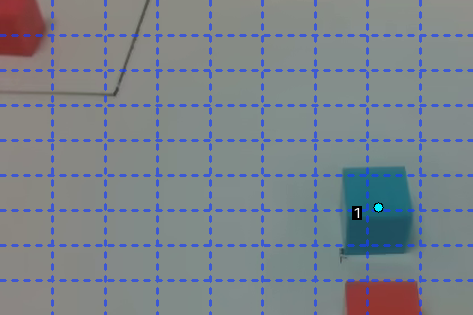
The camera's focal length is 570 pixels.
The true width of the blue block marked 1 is 39 millimeters.
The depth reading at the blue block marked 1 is 327 millimeters.
